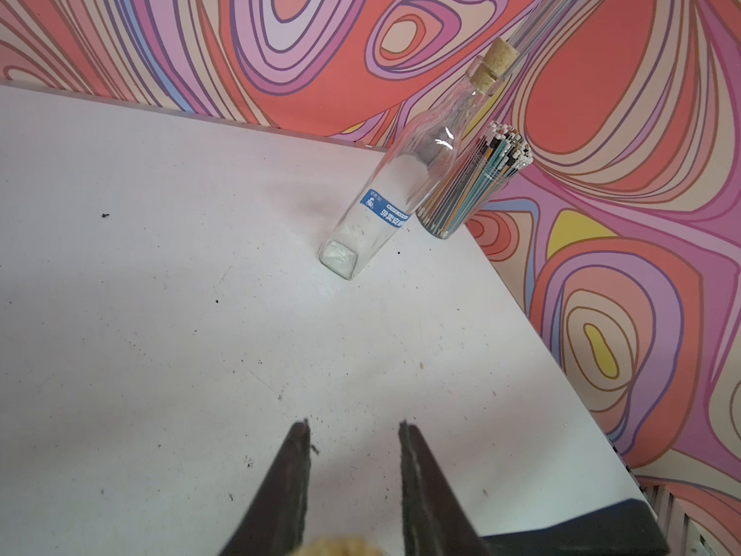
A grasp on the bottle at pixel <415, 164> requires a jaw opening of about 5.4 cm.
